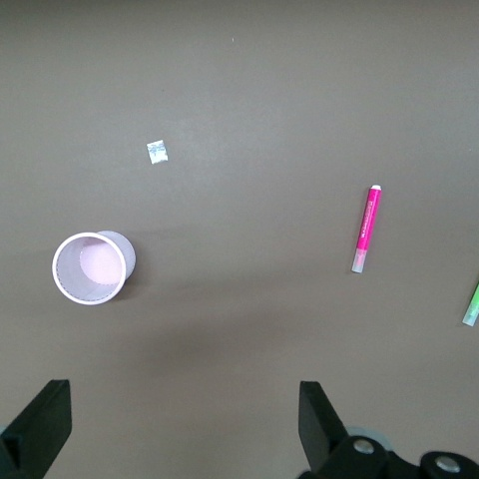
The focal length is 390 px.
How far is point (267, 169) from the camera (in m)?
0.559
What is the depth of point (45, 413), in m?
0.128
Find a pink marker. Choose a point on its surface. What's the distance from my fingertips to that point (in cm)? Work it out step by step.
Where the fingertips would meet: at (186, 390), depth ~ 16.4 cm
Pink marker: at (370, 214), depth ~ 56.5 cm
Ahead = object depth - fingertip depth = 56.5 - 16.4 = 40.1 cm
Right of the fingertips ~ 24.5 cm
Down from the fingertips ~ -10.6 cm
Total distance = sqrt(ahead**2 + right**2 + down**2) = sqrt(40.1**2 + 24.5**2 + (-10.6)**2) = 48.2 cm
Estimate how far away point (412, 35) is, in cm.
54.4
